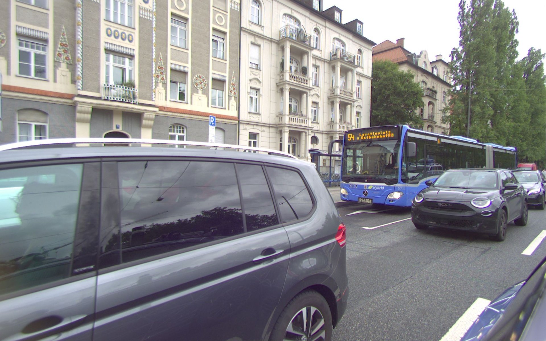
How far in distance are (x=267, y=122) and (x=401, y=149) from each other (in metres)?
17.4

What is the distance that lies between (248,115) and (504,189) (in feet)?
65.5

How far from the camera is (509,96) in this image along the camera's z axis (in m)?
39.6

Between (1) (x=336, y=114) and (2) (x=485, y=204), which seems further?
(1) (x=336, y=114)

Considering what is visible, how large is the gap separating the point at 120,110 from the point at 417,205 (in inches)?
694

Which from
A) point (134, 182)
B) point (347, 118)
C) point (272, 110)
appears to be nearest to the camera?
point (134, 182)

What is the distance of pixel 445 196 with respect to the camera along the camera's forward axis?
20.3ft

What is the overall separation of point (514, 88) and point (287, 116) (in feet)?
123

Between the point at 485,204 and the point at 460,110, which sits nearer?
the point at 485,204

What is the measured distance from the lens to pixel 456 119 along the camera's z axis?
40.1 metres

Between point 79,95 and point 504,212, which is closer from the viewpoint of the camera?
point 504,212

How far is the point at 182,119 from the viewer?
67.3 feet

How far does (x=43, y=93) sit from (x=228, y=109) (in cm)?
1179

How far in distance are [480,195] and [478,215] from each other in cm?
43

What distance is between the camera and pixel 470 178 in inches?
313

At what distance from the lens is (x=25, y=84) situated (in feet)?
48.8

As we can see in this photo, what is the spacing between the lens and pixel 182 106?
804 inches

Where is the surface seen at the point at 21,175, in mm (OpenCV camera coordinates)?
(-973, 30, 1108)

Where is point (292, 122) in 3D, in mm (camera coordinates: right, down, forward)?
(2146, -3921, 25980)

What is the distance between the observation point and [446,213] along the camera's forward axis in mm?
6021

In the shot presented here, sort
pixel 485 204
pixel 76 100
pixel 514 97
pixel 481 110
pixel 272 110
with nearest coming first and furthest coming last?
pixel 485 204 → pixel 76 100 → pixel 272 110 → pixel 481 110 → pixel 514 97

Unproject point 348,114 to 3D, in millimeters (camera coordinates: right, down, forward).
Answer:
(9440, -6098, 33561)

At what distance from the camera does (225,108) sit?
2276 cm
